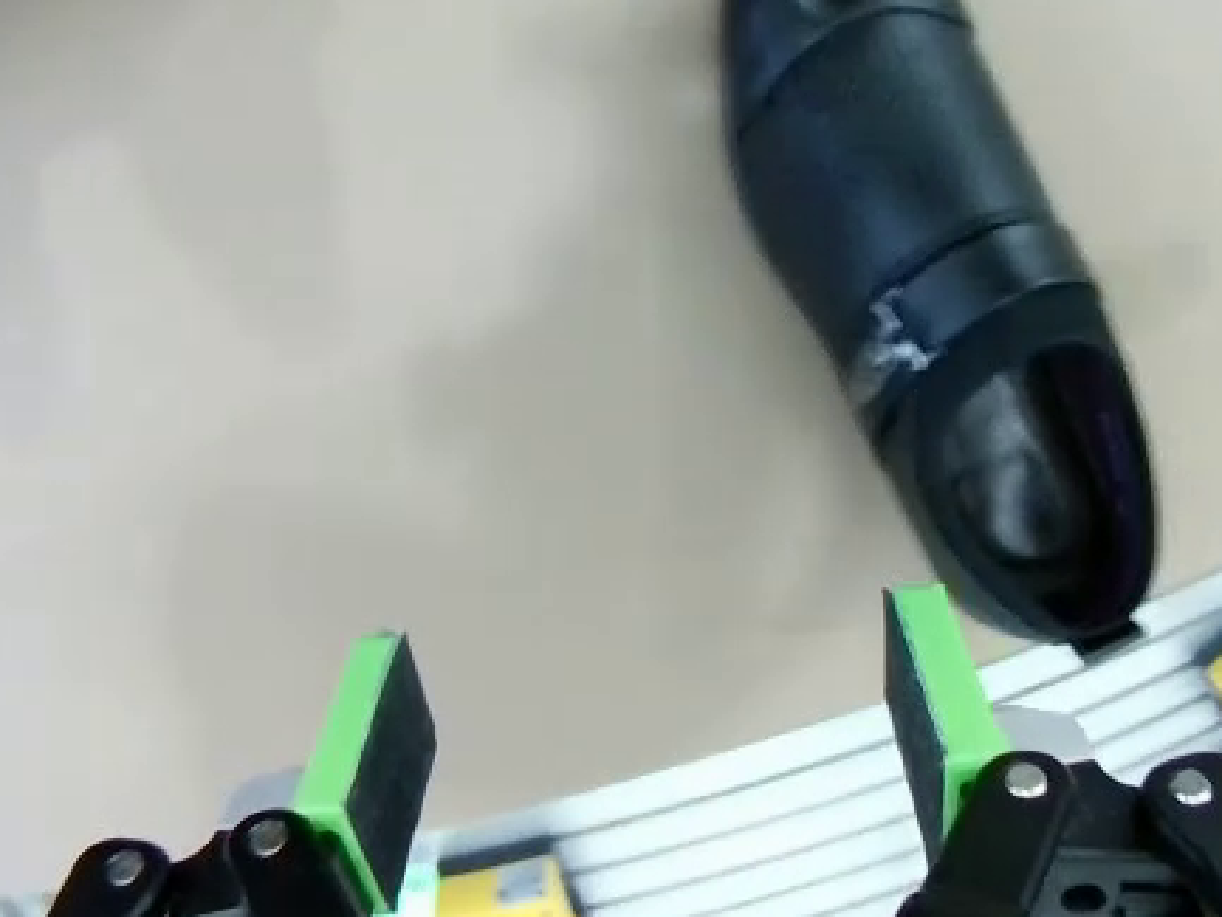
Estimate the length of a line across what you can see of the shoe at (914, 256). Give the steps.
Physical size ≈ 8.2 cm
Endpoints: (803, 309), (1043, 195)
Apparent size = sqrt((1043 - 803)^2 + (309 - 195)^2) = 266 px
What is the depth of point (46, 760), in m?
0.383
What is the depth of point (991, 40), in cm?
34.0
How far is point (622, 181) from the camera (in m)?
0.344
